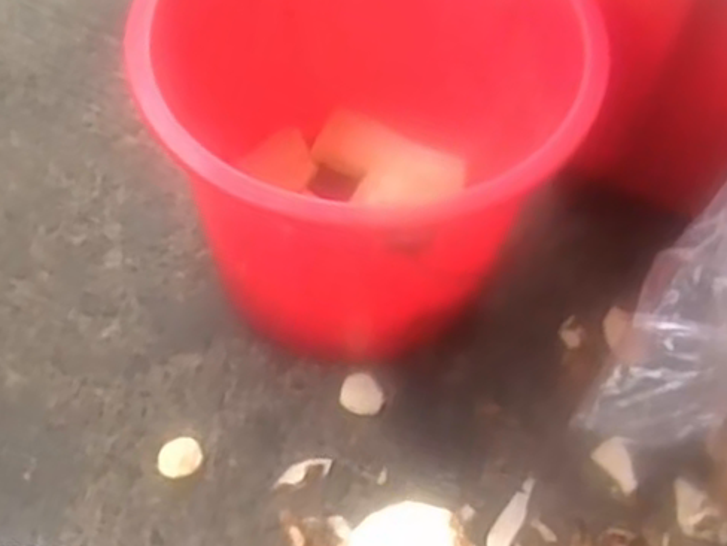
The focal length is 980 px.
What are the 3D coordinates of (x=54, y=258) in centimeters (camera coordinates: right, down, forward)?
(-27.6, -1.2, 86.6)

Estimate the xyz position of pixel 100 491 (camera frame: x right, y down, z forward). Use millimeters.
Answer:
(-207, 172, 771)

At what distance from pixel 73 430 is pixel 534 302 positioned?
0.401 m

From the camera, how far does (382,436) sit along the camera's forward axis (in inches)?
31.79

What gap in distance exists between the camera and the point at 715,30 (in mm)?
739

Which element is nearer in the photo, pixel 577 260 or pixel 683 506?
pixel 683 506

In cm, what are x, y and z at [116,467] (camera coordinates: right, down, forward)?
(-19.7, 15.6, 78.3)

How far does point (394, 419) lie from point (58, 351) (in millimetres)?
289

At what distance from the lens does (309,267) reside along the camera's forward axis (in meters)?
0.737

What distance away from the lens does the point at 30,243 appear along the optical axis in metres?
0.870

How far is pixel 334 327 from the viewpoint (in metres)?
0.801

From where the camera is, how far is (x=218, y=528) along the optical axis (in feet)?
2.505

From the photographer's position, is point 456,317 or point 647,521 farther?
point 456,317

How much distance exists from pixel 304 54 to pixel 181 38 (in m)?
0.115

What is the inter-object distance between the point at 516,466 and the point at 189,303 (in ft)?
1.001

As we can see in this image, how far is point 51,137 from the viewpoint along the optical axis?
0.929m

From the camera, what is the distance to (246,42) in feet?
2.599

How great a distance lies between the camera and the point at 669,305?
0.686 meters

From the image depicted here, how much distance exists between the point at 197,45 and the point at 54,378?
0.984ft

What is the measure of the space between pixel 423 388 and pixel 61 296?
32.4 centimetres

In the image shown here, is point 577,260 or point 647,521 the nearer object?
point 647,521
